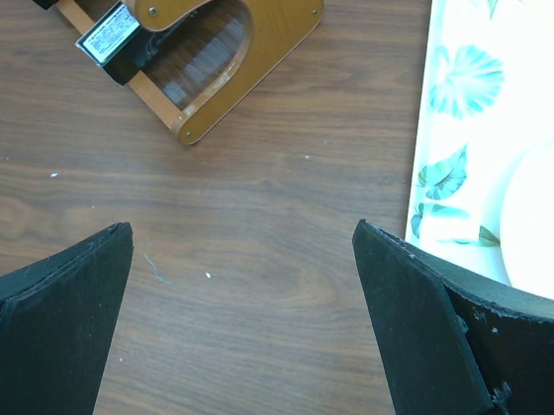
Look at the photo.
Operator: Current distance from fingertips to the tray near column 487, row 106? Roughly is fine. Say it as you would aloud.
Robot: Eleven inches.
